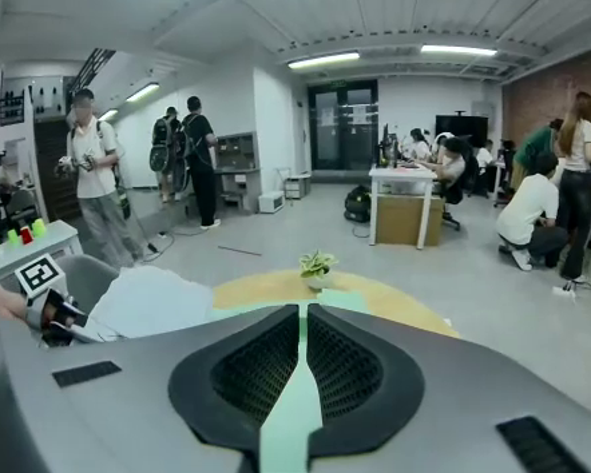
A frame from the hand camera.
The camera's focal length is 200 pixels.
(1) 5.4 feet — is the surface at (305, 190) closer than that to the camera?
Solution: No
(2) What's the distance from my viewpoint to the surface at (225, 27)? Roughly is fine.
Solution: Approx. 6 feet
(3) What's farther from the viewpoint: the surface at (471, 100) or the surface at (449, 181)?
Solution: The surface at (471, 100)
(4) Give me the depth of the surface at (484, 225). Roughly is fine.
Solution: Approx. 7 feet
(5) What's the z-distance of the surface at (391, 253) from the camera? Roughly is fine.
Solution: Approx. 6 feet
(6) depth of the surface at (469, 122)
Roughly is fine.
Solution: Approx. 10 feet
